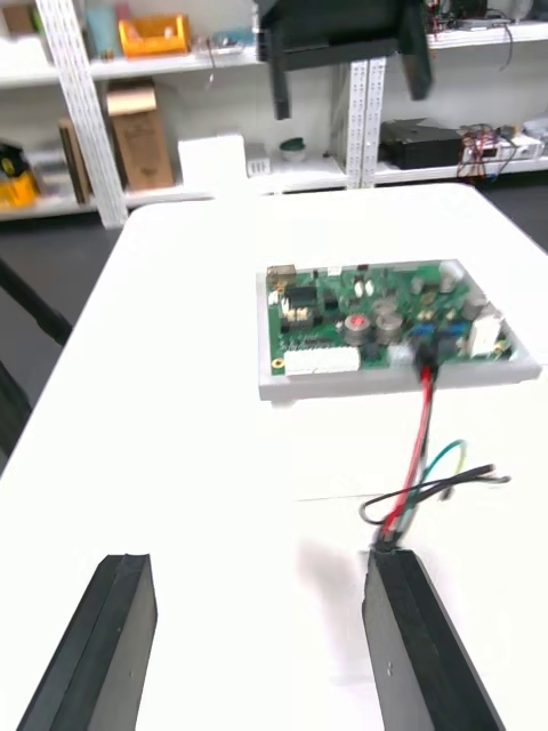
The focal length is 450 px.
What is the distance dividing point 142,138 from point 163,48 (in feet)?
1.398

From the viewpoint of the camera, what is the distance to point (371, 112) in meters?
2.371

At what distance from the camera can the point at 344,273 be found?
1.389ft

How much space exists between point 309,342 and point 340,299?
6.2 cm

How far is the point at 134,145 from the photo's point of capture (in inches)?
92.90

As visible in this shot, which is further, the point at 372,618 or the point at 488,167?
the point at 488,167

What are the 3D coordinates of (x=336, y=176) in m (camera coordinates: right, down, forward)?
(0.386, -1.098, 2.612)

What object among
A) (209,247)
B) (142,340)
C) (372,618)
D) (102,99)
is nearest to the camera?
(372,618)

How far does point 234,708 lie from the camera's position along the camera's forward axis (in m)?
0.297

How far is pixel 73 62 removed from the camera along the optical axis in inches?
82.57

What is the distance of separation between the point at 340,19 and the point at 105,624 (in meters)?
0.384

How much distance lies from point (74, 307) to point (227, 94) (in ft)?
5.279

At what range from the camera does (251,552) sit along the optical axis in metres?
0.380

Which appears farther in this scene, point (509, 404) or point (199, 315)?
point (199, 315)

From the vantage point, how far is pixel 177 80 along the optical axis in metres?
2.469

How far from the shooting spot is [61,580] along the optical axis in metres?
0.366

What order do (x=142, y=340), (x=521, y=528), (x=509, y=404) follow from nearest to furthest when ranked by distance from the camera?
(x=521, y=528), (x=509, y=404), (x=142, y=340)

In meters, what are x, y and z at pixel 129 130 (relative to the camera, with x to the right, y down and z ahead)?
(-0.730, -1.213, 2.310)

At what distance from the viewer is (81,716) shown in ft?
0.225

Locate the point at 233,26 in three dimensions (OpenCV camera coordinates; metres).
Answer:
(-0.194, -1.781, 2.338)

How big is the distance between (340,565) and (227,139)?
8.274 ft

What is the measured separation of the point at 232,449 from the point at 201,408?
0.237ft

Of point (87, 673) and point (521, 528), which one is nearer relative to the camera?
point (87, 673)
